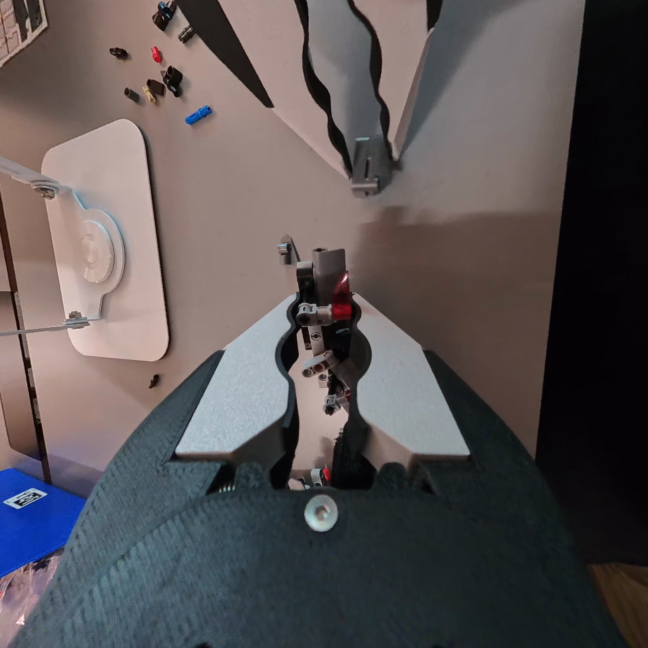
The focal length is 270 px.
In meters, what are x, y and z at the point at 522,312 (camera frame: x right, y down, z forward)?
(0.114, -0.007, 0.157)

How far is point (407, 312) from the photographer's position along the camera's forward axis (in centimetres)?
18.1

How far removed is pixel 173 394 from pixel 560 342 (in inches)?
7.49

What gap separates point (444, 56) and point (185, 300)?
256mm

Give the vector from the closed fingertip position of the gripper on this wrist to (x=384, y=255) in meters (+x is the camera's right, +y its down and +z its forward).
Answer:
(0.040, -0.030, 0.029)

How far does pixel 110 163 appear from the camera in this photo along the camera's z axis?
26.1 centimetres

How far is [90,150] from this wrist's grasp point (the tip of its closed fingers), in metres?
0.30

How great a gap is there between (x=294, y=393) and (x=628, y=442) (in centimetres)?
19.1

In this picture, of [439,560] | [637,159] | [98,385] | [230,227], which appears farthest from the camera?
[98,385]

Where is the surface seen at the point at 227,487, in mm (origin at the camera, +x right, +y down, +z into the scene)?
(-22, 38, 63)

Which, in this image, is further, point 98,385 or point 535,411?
point 98,385

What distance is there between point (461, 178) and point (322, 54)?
0.12m

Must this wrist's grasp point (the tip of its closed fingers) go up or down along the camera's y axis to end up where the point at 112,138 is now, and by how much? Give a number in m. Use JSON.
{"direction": "up", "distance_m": 0.158}

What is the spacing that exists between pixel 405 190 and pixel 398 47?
71 millimetres

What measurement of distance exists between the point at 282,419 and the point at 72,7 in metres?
0.43

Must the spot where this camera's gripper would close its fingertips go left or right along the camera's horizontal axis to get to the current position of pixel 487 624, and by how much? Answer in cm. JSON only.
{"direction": "right", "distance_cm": 2.3}

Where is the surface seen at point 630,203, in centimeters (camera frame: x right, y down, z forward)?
(15.0, -5.9, 13.3)

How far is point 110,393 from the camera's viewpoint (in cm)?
31.9

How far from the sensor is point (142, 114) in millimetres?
241

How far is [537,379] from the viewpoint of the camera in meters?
0.16

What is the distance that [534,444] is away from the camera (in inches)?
6.43

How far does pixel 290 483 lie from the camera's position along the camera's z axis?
0.22m

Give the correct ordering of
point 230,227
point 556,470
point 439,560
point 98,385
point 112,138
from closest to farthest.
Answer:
point 439,560
point 556,470
point 230,227
point 112,138
point 98,385

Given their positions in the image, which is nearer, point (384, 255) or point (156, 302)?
point (384, 255)

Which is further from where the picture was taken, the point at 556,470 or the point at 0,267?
the point at 0,267

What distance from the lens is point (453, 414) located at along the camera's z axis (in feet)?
0.23

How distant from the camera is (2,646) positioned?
0.991ft
